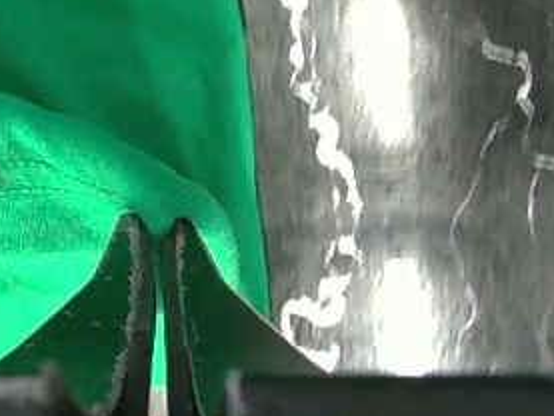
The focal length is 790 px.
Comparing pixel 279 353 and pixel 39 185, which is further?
pixel 39 185

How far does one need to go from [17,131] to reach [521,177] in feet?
0.482

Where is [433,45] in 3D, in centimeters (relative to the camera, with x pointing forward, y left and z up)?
(21.8, -4.2, 4.5)

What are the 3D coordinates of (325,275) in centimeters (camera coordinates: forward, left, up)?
(27.3, -1.5, -2.2)

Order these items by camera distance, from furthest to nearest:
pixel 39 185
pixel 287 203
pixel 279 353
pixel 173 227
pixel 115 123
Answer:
1. pixel 287 203
2. pixel 115 123
3. pixel 39 185
4. pixel 173 227
5. pixel 279 353

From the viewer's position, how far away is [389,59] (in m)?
0.221

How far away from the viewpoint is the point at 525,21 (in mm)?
212

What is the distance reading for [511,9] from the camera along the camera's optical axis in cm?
21.0

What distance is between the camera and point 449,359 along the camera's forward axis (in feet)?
0.963

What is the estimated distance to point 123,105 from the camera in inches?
8.29

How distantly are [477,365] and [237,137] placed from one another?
0.132 meters

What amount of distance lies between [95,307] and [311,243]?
0.557 ft

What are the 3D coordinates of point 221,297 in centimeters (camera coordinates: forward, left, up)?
(10.3, 0.8, -1.1)

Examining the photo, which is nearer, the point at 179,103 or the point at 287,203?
the point at 179,103

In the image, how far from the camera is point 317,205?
0.835ft

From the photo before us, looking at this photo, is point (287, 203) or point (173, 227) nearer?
point (173, 227)

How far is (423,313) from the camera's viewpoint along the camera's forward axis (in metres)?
0.281

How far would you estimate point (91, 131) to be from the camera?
182 mm

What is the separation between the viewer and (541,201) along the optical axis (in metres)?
0.248

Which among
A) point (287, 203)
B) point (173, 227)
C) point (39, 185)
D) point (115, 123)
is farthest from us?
point (287, 203)

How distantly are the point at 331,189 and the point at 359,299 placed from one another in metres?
0.048

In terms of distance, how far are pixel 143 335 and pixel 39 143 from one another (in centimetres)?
10.0

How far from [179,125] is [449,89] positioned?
7.6cm
